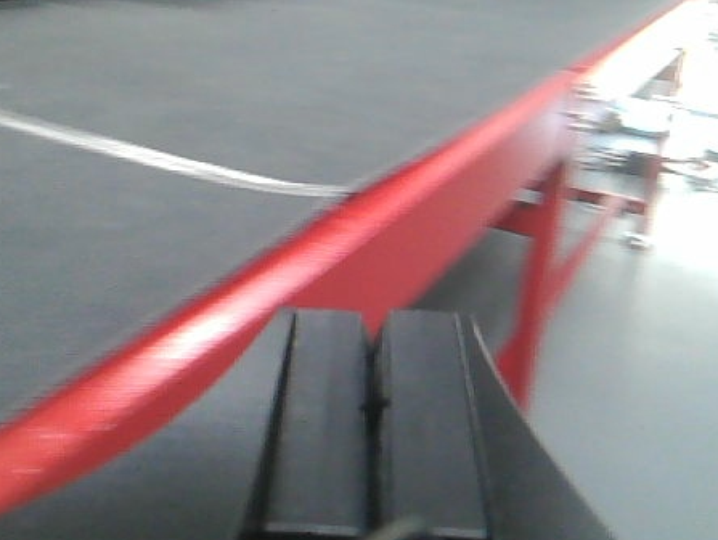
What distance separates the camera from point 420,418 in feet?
0.311

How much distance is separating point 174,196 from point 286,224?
90 millimetres

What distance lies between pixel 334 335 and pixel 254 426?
0.088 ft

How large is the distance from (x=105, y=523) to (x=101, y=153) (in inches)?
22.32

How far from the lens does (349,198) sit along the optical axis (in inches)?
21.27

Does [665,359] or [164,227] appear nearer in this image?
[164,227]

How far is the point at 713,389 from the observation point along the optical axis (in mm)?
2170

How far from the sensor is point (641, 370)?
2228 millimetres

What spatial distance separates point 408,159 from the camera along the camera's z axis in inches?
24.37

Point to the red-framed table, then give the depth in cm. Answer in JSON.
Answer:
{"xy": [391, 222], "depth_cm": 52.7}

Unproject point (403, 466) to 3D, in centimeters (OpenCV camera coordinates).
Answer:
(0.5, 2.1, 8.7)

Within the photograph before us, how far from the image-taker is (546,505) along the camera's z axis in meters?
0.081

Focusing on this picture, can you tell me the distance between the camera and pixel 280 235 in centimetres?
47.3

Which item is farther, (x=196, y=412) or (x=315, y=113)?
(x=315, y=113)

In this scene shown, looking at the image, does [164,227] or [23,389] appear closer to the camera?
[23,389]

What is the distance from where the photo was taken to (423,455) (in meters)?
0.089

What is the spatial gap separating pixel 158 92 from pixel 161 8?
17.85 inches

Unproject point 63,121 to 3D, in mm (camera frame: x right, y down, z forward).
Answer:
(-251, -126, 669)
